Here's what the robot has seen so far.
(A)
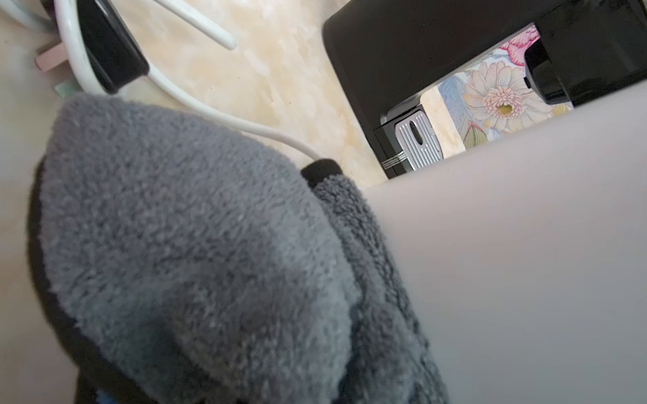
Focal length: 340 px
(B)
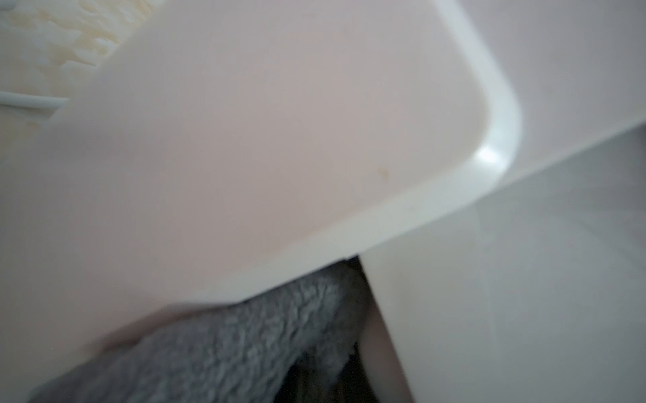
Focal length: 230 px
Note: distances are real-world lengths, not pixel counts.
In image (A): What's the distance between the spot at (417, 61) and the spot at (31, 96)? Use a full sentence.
distance from the spot at (417, 61) to the spot at (31, 96) is roughly 27.7 cm
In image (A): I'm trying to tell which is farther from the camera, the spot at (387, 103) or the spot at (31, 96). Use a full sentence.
Between the spot at (387, 103) and the spot at (31, 96), the object deeper in the scene is the spot at (387, 103).
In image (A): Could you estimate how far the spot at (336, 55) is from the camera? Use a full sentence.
In camera coordinates, the spot at (336, 55) has a depth of 33.2 cm.
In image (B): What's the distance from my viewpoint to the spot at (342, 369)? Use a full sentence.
The range from the camera to the spot at (342, 369) is 6.4 cm.
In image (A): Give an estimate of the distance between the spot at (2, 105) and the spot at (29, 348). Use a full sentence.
The direct distance between the spot at (2, 105) and the spot at (29, 348) works out to 9.0 cm.
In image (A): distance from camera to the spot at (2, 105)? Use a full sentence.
The range from the camera to the spot at (2, 105) is 12.3 cm.
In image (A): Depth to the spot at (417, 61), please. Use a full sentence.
Seen from the camera, the spot at (417, 61) lies at a depth of 29.9 cm.
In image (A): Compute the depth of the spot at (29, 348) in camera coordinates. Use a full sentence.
The camera sees the spot at (29, 348) at a depth of 11.4 cm.
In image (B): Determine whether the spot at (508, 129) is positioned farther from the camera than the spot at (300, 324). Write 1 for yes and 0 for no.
0
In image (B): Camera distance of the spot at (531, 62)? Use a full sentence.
The spot at (531, 62) appears at a camera distance of 4.5 cm.
